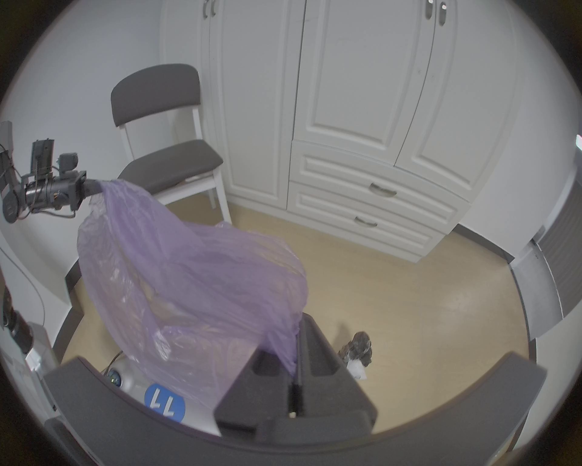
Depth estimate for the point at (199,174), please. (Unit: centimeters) 40.3
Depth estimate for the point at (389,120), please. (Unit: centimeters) 39.4
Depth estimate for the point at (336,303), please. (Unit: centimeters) 59.4
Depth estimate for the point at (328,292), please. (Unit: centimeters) 62.6
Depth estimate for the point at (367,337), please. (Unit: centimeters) 37.2
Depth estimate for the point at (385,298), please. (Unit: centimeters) 61.2
